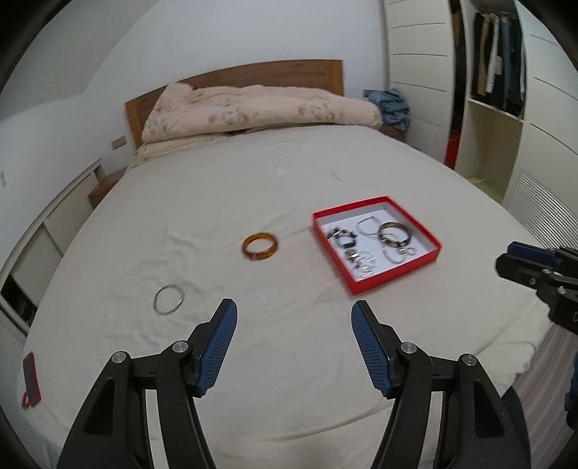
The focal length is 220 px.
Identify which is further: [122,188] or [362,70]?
[362,70]

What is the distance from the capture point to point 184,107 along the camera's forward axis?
3.968ft

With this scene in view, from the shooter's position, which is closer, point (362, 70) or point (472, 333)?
point (472, 333)

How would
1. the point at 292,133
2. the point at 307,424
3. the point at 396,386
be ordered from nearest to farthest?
the point at 396,386
the point at 307,424
the point at 292,133

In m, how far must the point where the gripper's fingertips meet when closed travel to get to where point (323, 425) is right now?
0.206

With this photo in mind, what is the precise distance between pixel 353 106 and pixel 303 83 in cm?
54.5

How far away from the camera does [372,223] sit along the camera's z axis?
491 mm

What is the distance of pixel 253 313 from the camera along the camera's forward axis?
346mm

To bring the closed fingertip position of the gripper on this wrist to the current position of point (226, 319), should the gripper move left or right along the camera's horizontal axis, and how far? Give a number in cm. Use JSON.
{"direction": "left", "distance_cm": 3.2}

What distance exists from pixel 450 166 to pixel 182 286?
186.9 cm

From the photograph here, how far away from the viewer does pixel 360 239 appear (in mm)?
456

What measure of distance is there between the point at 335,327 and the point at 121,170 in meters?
2.120

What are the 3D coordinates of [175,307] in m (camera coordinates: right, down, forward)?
(-0.218, 0.114, 0.359)

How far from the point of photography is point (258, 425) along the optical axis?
21.2cm

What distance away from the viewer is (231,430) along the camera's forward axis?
0.671 ft

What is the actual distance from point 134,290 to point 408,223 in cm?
63.0

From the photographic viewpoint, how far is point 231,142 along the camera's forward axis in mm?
1165

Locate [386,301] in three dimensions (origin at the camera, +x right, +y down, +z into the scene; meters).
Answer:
(0.154, 0.092, 0.341)

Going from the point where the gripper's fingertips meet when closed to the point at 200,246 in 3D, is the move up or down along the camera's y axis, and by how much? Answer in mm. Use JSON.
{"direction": "up", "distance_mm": 34}

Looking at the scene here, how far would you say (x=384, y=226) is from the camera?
47.2cm

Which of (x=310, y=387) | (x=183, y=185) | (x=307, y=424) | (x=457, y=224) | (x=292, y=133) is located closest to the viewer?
(x=307, y=424)

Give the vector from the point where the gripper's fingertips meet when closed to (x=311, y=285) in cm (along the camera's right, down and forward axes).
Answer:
(3.1, 3.4, 25.1)

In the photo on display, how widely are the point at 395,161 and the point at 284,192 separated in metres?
0.513

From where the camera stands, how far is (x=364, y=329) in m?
0.098

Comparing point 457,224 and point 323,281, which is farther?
point 457,224

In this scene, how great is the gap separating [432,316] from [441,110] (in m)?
1.647

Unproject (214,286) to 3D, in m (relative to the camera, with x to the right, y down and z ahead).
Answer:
(-0.148, 0.077, 0.391)
